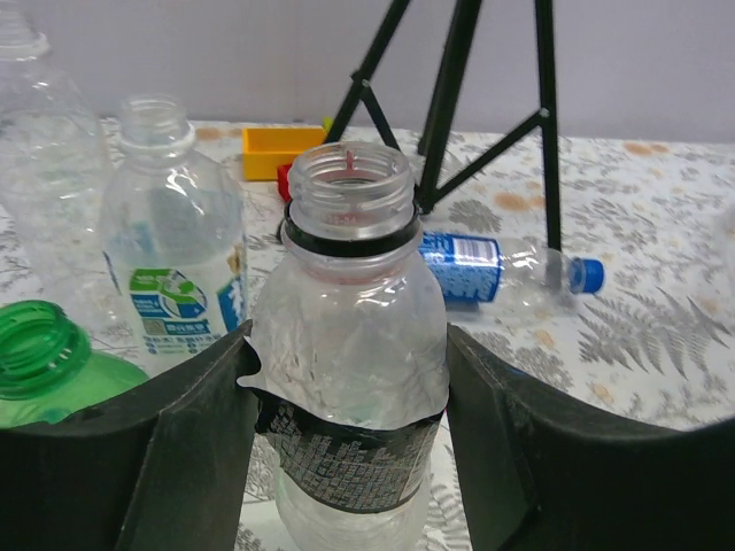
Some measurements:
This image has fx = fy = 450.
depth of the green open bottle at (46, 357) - 14.5 centimetres
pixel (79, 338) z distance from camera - 15.5 centimetres
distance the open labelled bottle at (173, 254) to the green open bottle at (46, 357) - 6.8 centimetres
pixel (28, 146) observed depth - 24.1 centimetres
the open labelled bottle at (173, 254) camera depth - 19.8 centimetres
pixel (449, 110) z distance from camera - 39.4 centimetres
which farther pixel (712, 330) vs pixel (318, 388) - Pixel (712, 330)
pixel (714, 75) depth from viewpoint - 64.5 centimetres
